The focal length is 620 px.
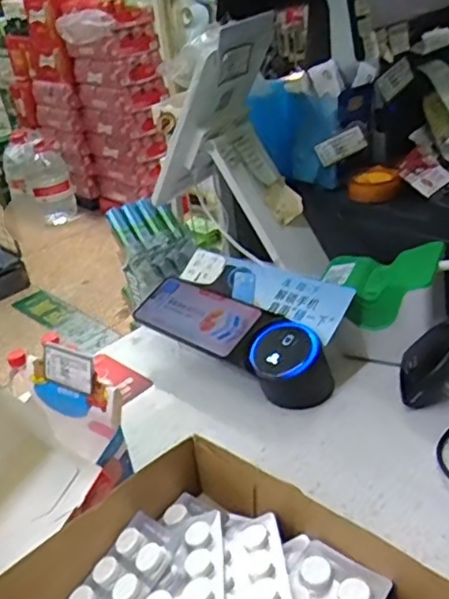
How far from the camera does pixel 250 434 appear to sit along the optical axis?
2.022 feet

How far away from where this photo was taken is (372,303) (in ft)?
2.116

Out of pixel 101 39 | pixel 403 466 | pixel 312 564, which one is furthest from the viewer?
pixel 101 39

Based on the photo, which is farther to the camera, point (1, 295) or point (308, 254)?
point (1, 295)

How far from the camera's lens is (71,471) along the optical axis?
1.706 feet

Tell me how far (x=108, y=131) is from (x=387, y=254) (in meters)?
2.300

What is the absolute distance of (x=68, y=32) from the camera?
267.9cm

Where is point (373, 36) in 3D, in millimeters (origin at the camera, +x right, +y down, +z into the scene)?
(155, -273, 641)

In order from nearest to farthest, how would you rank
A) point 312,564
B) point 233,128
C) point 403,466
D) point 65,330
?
point 312,564
point 403,466
point 233,128
point 65,330

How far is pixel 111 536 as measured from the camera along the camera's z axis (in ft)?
1.562

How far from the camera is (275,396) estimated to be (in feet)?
2.102

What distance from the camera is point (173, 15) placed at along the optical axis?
2677mm

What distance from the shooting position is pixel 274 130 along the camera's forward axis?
2.650 ft

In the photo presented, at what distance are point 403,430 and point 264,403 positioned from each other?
141mm

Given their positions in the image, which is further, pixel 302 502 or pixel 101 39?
pixel 101 39

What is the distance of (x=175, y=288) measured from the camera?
2.430ft

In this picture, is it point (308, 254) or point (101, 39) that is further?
point (101, 39)

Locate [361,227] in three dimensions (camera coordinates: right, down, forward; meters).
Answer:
(0.167, -0.088, 0.755)

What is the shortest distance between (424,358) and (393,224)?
17.7cm

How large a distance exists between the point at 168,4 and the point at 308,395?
97.85 inches

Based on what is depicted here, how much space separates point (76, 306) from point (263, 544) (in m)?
2.099

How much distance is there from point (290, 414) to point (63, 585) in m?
0.267

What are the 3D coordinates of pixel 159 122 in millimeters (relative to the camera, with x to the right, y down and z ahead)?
(-99, -269, 937)
